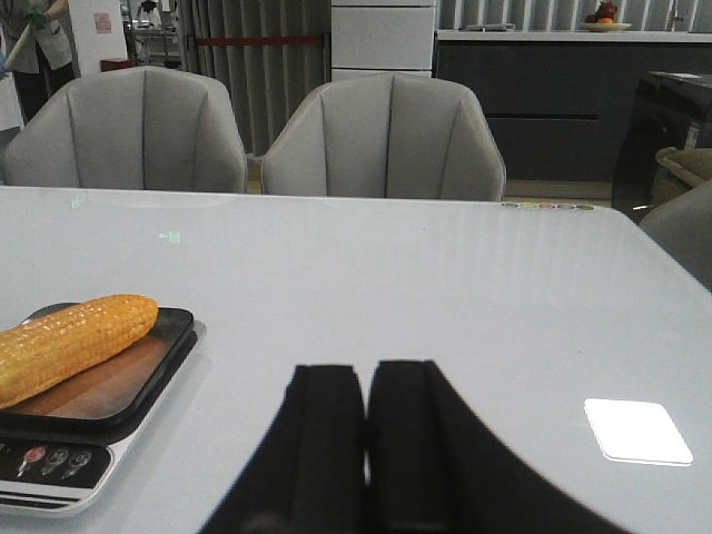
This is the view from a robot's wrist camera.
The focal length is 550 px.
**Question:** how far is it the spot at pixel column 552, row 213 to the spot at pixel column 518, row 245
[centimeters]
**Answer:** 15.5 cm.

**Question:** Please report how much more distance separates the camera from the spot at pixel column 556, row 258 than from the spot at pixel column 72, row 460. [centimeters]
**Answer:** 33.9 cm.

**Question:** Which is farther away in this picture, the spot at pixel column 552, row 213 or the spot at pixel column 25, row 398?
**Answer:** The spot at pixel column 552, row 213.

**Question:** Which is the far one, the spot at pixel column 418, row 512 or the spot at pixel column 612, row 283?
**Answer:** The spot at pixel column 612, row 283.

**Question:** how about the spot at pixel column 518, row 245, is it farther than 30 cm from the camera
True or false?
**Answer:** True.

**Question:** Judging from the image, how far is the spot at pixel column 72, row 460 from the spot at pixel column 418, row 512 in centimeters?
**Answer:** 32.1 cm.

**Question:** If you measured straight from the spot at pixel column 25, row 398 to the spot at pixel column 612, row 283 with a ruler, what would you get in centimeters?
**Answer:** 55.8 cm.

